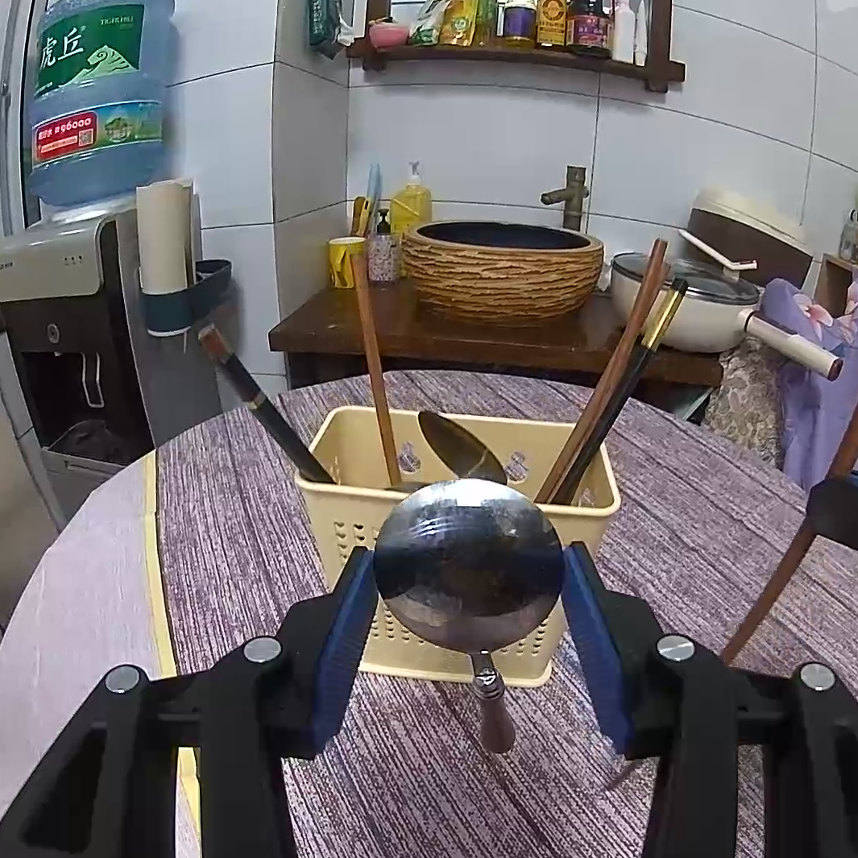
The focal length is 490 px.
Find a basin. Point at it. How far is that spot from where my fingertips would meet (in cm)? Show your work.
Where the fingertips would meet: at (467, 557), depth ≈ 13.1 cm
Basin: at (504, 275), depth ≈ 75.2 cm
Ahead = object depth − fingertip depth = 75.2 − 13.1 = 62.1 cm
Right of the fingertips ≈ 5.7 cm
Down from the fingertips ≈ -27.7 cm
Straight-line distance = √(ahead² + right² + down²) = √(62.1² + 5.7² + (-27.7)²) = 68.2 cm
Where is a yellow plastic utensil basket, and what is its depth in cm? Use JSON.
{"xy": [337, 516], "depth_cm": 21.2}
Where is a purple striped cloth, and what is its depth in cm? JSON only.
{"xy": [436, 814], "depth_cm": 20.2}
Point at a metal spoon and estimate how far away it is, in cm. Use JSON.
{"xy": [469, 567], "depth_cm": 11.0}
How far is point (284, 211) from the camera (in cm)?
78.6
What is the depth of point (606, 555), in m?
0.382
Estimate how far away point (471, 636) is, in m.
0.112
